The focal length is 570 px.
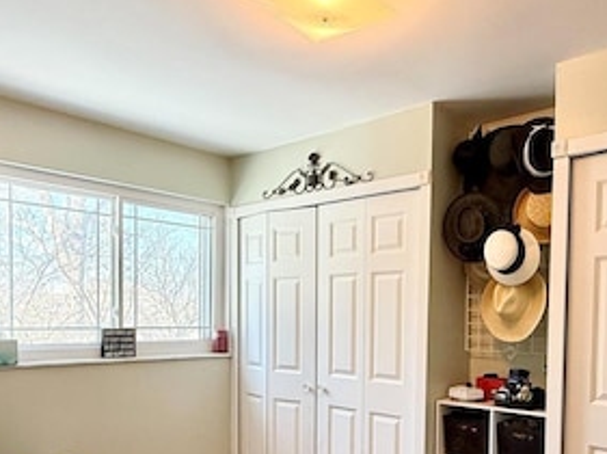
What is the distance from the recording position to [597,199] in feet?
7.50

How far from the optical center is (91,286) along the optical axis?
3.38 metres

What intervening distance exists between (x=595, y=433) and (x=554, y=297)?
1.91 feet

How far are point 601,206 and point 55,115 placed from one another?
2.77m

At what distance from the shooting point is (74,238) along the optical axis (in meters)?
3.36

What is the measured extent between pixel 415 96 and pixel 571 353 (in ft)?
4.69

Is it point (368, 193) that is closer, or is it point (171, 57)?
point (171, 57)

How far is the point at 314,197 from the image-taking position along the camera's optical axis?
3446mm

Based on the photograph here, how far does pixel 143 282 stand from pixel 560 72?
2547 millimetres

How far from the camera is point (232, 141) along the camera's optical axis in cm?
376

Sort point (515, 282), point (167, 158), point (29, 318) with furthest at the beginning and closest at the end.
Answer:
point (167, 158)
point (29, 318)
point (515, 282)

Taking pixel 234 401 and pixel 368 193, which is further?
pixel 234 401

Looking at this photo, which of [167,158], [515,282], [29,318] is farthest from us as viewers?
[167,158]

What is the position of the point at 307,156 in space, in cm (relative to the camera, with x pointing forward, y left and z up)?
(359, -4, 38)

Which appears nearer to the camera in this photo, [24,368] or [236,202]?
[24,368]

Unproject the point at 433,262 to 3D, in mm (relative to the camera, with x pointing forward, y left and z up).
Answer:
(2837, -656, -196)

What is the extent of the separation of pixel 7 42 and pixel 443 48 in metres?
1.73

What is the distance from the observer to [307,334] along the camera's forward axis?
3.39 m

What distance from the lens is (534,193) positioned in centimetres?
271

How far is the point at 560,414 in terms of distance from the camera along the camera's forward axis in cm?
222

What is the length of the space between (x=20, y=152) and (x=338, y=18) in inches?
78.2

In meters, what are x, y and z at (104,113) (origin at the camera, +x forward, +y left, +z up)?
(3.34, 1.05, 0.56)

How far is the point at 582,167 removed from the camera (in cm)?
235
